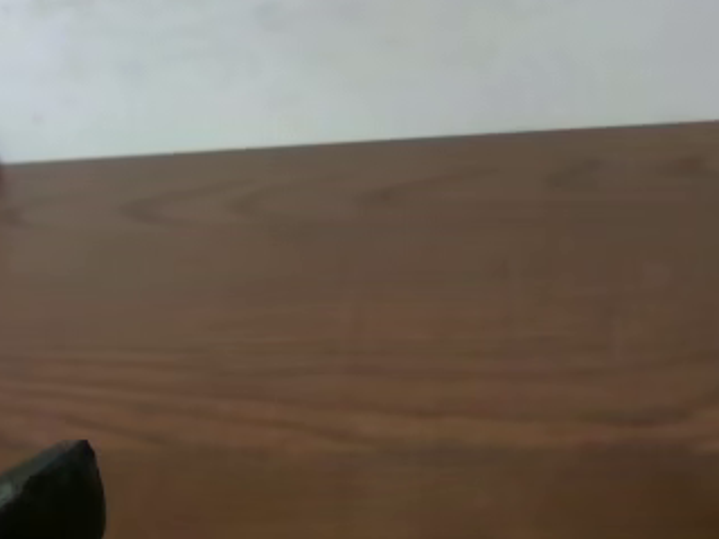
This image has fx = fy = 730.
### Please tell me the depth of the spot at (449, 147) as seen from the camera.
59.1 centimetres

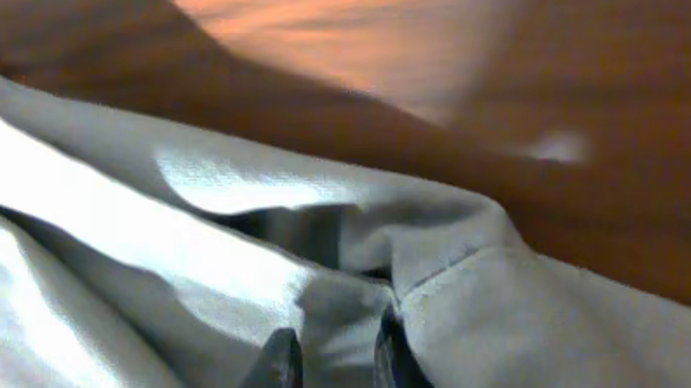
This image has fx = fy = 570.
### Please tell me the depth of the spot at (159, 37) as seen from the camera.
10.7 centimetres

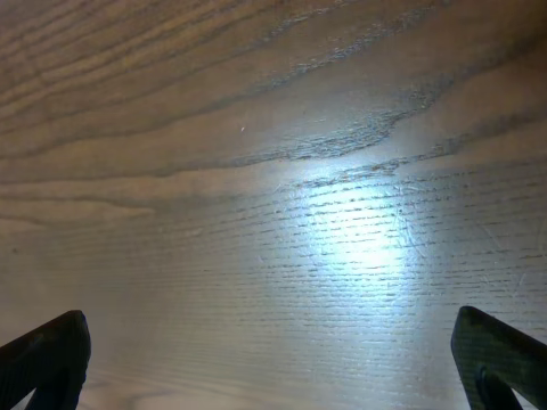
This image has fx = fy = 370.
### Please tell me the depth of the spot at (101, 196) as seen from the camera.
22.6 centimetres

